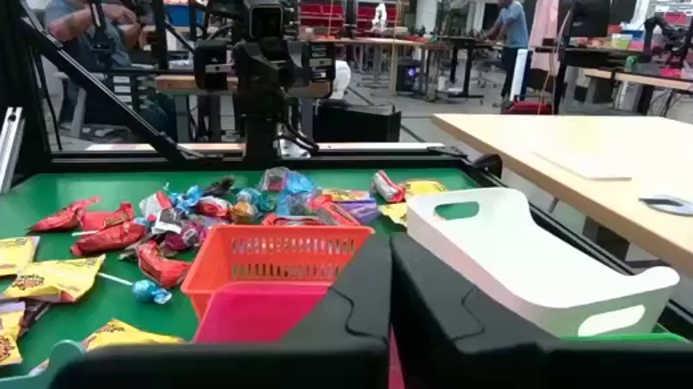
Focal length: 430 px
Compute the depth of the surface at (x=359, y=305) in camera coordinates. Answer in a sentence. From the viewpoint of this photo, the surface at (x=359, y=305) is 0.069 m away.
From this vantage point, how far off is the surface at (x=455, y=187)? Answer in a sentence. Along the camera's viewing axis, the surface at (x=455, y=187) is 0.697 m out.
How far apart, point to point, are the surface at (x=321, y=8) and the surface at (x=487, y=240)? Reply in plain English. Straight-line distance, the surface at (x=321, y=8) to the surface at (x=487, y=240): 4.792 m.
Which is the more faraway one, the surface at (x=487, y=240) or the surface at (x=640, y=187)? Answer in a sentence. As for the surface at (x=487, y=240) and the surface at (x=640, y=187), the farther away is the surface at (x=640, y=187).
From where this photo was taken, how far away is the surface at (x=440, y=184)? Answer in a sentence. The distance from the camera to the surface at (x=440, y=184) comes out to 0.681 m.
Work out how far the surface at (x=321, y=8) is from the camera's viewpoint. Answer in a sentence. The surface at (x=321, y=8) appears at a camera distance of 4.739 m.
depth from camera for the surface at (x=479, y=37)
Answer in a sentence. Along the camera's viewing axis, the surface at (x=479, y=37) is 4.820 m out.
